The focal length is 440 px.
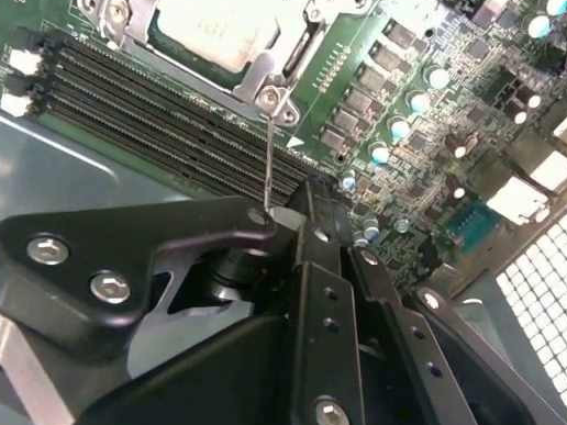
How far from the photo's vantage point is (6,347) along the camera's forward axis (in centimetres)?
6.9

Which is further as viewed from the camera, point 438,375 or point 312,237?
point 312,237

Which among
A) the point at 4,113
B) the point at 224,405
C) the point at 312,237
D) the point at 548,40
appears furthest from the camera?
the point at 4,113

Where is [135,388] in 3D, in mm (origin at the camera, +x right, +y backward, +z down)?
(-21, -61, 25)

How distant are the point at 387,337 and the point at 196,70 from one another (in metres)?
0.144

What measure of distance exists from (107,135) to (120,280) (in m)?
0.155

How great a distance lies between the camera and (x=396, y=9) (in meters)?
0.176

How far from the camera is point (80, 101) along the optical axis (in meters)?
0.198

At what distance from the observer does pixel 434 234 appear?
0.767ft

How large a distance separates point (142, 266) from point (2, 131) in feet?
0.546

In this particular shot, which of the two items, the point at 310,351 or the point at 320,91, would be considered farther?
the point at 320,91

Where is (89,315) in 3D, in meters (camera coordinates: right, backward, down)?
(-0.028, -0.063, 0.015)

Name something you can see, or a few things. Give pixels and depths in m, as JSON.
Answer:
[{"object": "thin locking lever", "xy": [267, 163], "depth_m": 0.210}, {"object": "covered chip", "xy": [219, 15], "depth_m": 0.173}]

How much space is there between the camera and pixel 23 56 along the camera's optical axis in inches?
6.89

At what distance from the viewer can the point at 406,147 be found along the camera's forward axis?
20.8cm

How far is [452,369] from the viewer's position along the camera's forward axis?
9.9 cm

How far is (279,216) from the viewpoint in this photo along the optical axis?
0.412ft

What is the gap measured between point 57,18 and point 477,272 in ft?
0.724
